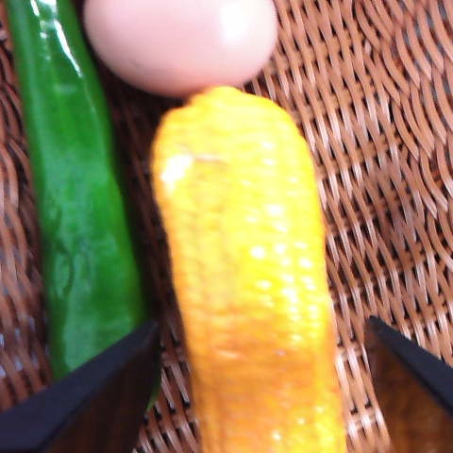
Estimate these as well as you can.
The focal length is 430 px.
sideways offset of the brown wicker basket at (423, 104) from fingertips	Right: 6 cm.
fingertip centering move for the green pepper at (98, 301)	Left: 5 cm and up: 0 cm.
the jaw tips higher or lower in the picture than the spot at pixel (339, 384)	Higher.
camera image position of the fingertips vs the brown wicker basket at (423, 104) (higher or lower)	Lower.
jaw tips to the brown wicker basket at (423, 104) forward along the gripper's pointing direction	6 cm.
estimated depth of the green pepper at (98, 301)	13 cm.
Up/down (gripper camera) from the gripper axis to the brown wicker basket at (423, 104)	Up.
